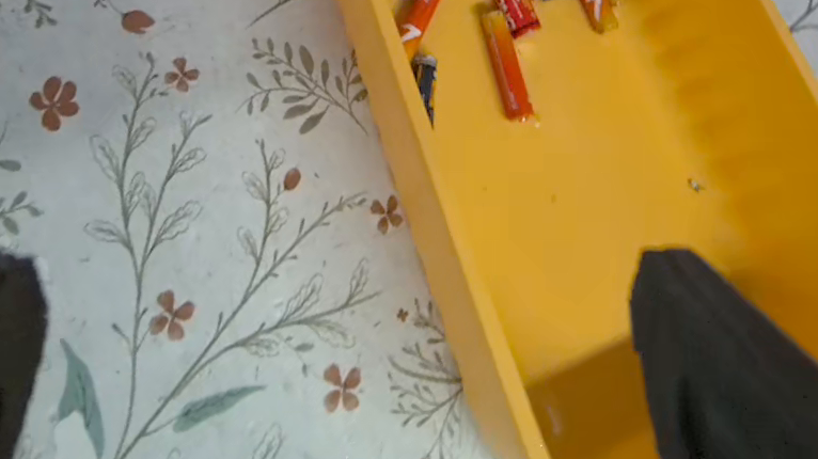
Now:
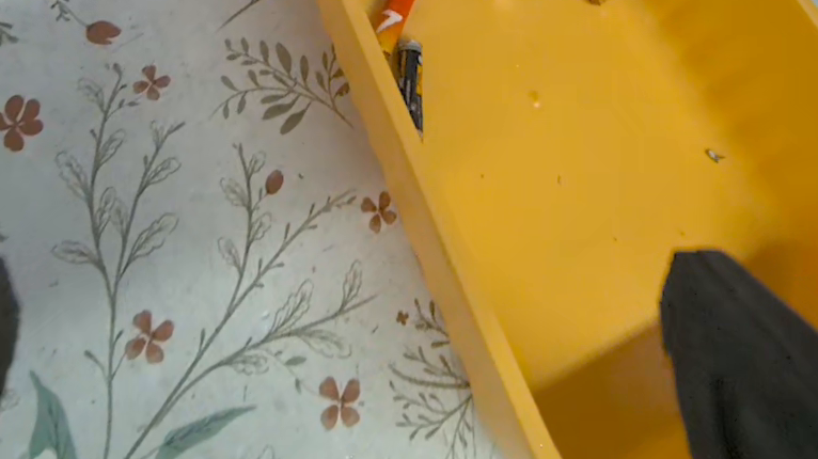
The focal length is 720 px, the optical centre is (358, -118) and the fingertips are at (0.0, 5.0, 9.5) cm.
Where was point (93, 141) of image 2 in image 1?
[125, 126]
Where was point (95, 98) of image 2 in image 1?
[128, 85]
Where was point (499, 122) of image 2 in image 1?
[502, 138]
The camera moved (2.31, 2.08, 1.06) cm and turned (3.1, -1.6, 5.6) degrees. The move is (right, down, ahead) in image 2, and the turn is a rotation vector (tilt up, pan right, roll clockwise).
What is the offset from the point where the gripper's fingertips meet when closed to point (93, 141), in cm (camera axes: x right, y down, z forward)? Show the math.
In image 1: (125, 126)
Lens distortion: small
Without the rotation = (125, 126) rotated by (-3.1, 1.6, -5.6) degrees = (169, 189)
Disparity in x = 169 - 93 = 76 px
Pixels from centre = 169 - 358 = -189 px
Depth = (focal length · move right - pixels from centre · move ahead) / disparity = (720 · 2.31 - (-189) · 1.06) / 76 = (1663.2 - (-200.34)) / 76 = 1863.54 / 76 = 24.5 cm
Right of the camera ≈ -9.0 cm
Down from the camera ≈ 8.3 cm
Offset = (right, down, depth) - fingertips = (-9.0, 8.3, 24.5) - (0.0, 5.0, 9.5) = (-9.0, 3.3, 15.0) cm
Is that point where the fingertips would close? no
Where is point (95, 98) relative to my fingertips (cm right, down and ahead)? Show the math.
In image 1: (128, 85)
Lens distortion: small
Without the rotation = (128, 85) rotated by (-3.1, 1.6, -5.6) degrees = (169, 147)
Disparity in x = 169 - 95 = 74 px
Pixels from centre = 169 - 358 = -189 px
Depth = (focal length · move right - pixels from centre · move ahead) / disparity = (720 · 2.31 - (-189) · 1.06) / 74 = (1663.2 - (-200.34)) / 74 = 1863.54 / 74 = 25.2 cm
Right of the camera ≈ -9.1 cm
Down from the camera ≈ 7.1 cm
Offset = (right, down, depth) - fingertips = (-9.1, 7.1, 25.2) - (0.0, 5.0, 9.5) = (-9.1, 2.1, 15.7) cm
Is that point where the fingertips would close? no
